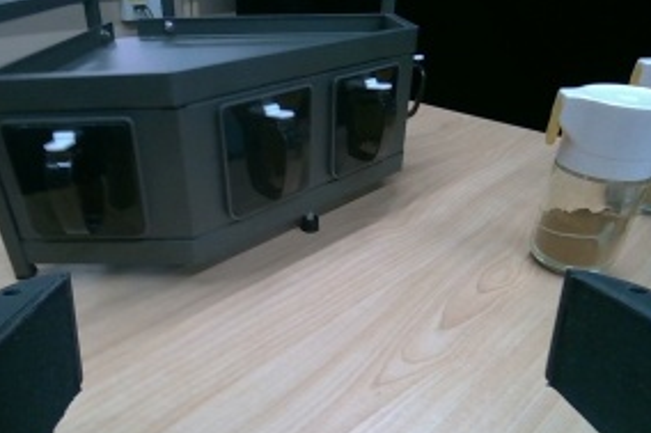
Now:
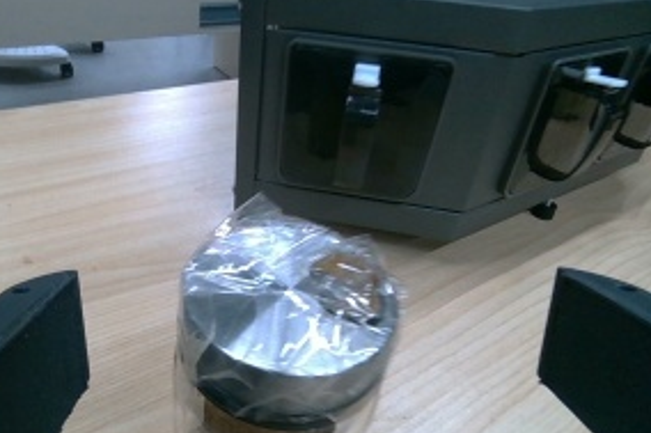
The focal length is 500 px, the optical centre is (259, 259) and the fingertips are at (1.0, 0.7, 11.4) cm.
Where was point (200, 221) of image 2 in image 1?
out of view
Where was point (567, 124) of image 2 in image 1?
[270, 152]
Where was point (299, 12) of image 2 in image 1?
out of view
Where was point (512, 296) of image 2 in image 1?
[252, 303]
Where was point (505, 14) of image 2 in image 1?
[154, 78]
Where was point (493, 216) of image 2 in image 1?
[243, 237]
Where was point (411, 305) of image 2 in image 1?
[154, 325]
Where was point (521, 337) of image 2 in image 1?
[248, 335]
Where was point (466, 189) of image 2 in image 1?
[188, 218]
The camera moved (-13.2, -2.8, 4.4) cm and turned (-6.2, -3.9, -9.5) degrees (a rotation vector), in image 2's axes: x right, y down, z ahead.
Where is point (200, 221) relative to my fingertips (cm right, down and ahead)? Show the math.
Match in image 1: out of view, so can't triangulate
Depth by eye ≈ 32.6 cm
Right of the camera = (x - centre x) × depth / focal length = (200 - 259) × 32.6 / 500 = -3.8 cm
Down from the camera = (y - centre y) × depth / focal length = (221 - 259) × 32.6 / 500 = -2.5 cm
From the fingertips = (right, down, depth) - fingertips = (-3.8, -2.5, 32.6) - (1.0, 0.7, 11.4) = (-4.8, -3.2, 21.2) cm
Between the fingers? no
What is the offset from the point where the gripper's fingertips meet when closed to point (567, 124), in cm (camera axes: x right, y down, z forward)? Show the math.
Match in image 1: (270, 152)
Lens distortion: small
Corrected for the turn = (270, 152) rotated by (6.2, 3.9, 9.5) degrees = (328, 100)
Parallax in x = 328 - 567 = -239 px
Pixels from centre = 328 - 259 = 69 px
Depth = (focal length × move right - pixels from centre × move ahead) / parallax = (500 × (-13.2) - 69 × 4.4) / (-239) = (-6600 - 303.6) / (-239) = -6903.6 / (-239) = 28.9 cm
Right of the camera ≈ 18.0 cm
Down from the camera ≈ -7.9 cm
From the fingertips = (right, down, depth) - fingertips = (18.0, -7.9, 28.9) - (1.0, 0.7, 11.4) = (17.0, -8.6, 17.5) cm
Between the fingers? no
